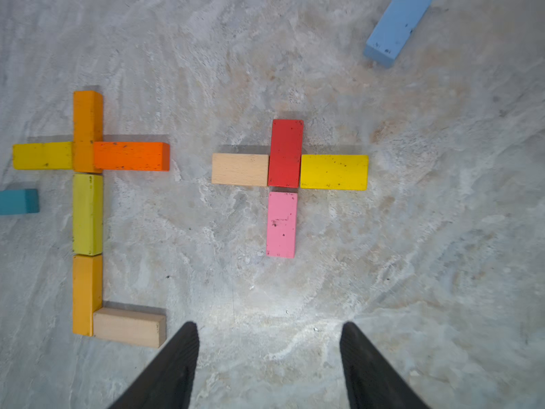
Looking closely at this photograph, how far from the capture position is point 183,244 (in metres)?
0.261

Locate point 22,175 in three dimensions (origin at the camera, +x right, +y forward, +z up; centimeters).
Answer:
(-32.6, 29.7, 3.6)

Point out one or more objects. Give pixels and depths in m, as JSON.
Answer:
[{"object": "light blue block", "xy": [395, 31], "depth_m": 0.201}]

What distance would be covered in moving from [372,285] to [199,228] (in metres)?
0.190

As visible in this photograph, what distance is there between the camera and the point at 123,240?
27.4 cm

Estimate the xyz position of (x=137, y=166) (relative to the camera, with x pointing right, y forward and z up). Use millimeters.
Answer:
(-148, 250, 39)

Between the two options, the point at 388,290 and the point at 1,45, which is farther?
the point at 1,45

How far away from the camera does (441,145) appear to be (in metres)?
0.212

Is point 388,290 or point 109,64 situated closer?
point 388,290

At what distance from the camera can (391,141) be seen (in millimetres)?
219

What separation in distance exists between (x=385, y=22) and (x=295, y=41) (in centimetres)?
8.1

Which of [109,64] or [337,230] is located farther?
[109,64]

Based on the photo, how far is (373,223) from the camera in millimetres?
225

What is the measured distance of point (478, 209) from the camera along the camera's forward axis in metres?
0.209

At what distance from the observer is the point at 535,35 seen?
7.72 inches

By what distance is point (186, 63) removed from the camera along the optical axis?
25.1 centimetres

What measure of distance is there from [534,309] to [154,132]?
1.333 ft

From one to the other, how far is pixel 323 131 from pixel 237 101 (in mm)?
95
